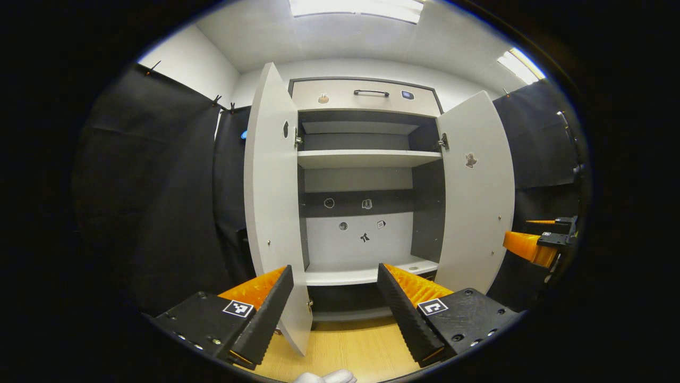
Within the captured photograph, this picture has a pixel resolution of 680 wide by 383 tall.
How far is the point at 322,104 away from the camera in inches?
15.94

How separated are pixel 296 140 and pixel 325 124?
18.1cm

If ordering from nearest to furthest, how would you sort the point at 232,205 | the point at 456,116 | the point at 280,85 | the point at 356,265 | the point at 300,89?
1. the point at 280,85
2. the point at 456,116
3. the point at 300,89
4. the point at 356,265
5. the point at 232,205

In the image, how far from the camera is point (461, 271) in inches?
13.31

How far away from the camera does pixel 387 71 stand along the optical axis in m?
1.146

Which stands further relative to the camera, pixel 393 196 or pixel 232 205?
pixel 232 205

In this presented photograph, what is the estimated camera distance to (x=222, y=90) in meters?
0.978

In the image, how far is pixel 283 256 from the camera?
29.0cm

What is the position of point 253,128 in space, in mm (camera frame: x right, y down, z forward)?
(-113, -100, 192)

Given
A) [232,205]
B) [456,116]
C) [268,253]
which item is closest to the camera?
[268,253]

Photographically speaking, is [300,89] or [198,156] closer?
[300,89]

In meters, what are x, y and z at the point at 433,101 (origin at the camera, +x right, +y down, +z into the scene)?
(0.323, -0.354, 0.423)

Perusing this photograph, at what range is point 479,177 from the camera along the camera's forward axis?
29.8 centimetres

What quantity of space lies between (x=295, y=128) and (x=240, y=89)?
1.426 metres

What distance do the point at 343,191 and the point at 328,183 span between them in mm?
69

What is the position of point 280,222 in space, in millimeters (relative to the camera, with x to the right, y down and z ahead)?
(-104, 59, 295)

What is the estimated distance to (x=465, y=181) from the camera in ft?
1.165

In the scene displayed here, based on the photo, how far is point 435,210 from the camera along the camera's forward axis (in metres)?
0.524

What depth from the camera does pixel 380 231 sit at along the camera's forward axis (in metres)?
0.696

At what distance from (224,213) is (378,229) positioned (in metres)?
0.823

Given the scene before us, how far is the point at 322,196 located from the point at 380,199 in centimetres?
24.4

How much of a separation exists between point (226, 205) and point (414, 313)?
39.42 inches
